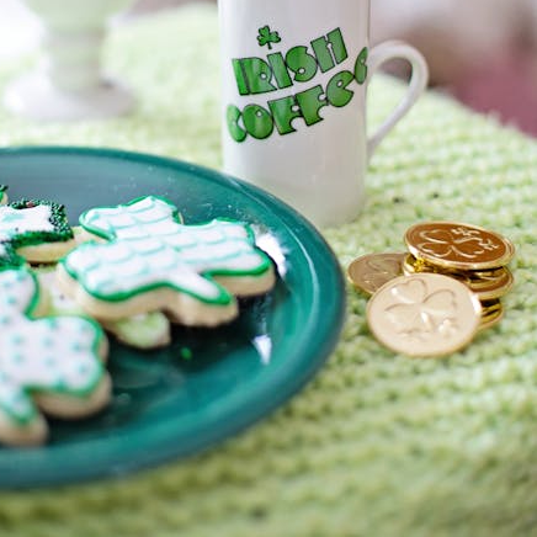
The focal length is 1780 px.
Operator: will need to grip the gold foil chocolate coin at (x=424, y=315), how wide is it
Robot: 3.9 centimeters
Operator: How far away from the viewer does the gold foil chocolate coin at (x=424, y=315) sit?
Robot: 60.0 centimeters
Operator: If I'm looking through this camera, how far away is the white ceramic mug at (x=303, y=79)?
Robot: 65.6 centimeters
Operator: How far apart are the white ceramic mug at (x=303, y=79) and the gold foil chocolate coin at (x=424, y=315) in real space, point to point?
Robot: 10.5 centimeters
